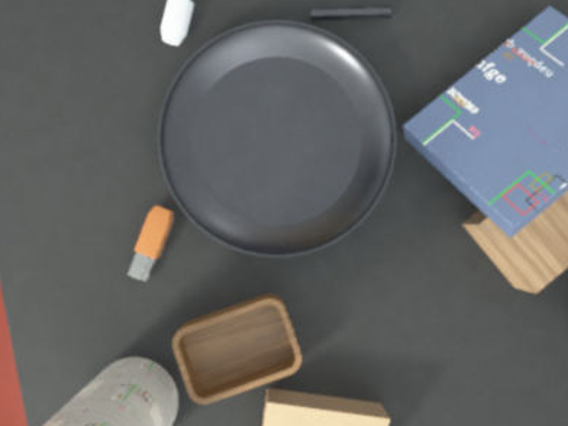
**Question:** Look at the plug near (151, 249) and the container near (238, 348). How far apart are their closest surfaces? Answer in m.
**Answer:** 0.035 meters

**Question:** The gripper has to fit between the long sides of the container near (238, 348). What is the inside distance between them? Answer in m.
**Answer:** 0.039 meters

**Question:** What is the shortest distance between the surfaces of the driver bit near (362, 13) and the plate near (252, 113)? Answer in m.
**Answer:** 0.011 meters

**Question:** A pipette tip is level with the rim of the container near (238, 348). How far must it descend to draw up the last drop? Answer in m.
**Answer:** 0.019 meters

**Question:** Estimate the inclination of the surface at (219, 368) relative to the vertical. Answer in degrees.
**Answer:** 90 deg

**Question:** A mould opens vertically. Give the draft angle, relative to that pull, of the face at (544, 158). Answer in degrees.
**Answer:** 65 deg

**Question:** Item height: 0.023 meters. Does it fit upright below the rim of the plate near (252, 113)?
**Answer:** no

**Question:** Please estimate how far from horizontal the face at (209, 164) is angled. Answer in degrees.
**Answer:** 0 deg

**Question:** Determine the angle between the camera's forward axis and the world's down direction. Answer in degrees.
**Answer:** 1 deg

